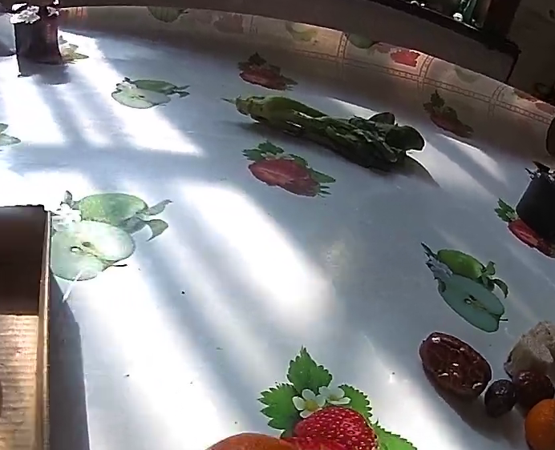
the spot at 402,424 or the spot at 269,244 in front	The spot at 402,424.
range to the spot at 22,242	9.6in.
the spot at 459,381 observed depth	9.7in.
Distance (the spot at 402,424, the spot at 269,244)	5.7in.
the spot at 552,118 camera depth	27.8in.
